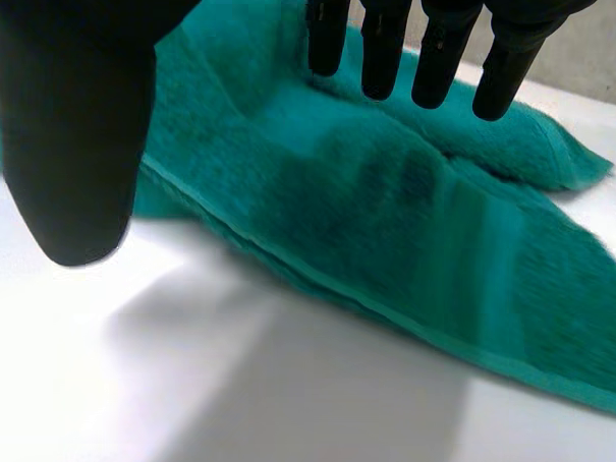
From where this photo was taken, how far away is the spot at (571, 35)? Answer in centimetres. 54.8 cm
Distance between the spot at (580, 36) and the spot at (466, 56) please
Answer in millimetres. 149 mm
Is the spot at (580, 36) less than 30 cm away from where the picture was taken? no
